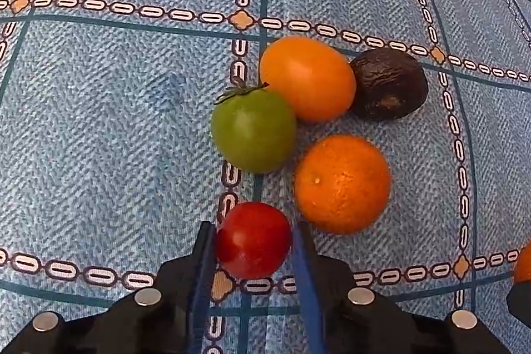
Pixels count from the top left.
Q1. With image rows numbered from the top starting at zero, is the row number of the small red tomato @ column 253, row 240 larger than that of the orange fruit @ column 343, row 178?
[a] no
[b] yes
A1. b

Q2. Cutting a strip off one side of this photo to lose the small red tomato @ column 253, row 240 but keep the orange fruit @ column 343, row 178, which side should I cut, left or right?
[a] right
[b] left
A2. b

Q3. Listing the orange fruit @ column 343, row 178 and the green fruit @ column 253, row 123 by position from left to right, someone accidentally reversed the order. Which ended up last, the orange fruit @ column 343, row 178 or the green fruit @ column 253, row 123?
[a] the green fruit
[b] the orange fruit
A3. a

